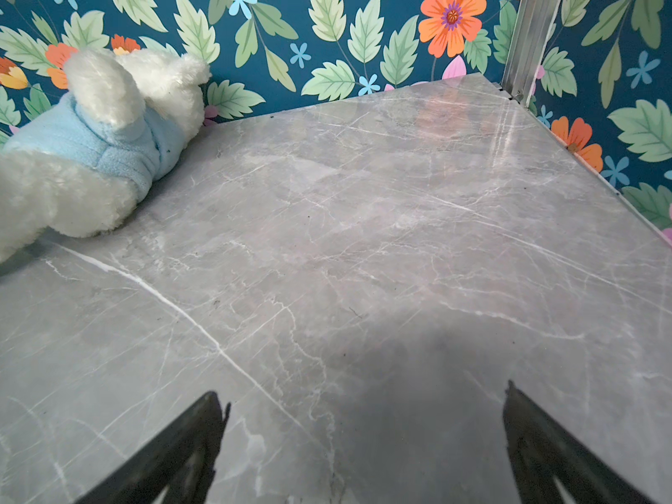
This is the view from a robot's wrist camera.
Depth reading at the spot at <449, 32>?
37.3 cm.

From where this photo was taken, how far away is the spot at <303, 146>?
35.1 cm.

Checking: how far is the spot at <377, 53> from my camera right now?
38.7 cm.

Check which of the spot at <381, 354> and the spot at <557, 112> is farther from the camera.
The spot at <557, 112>.

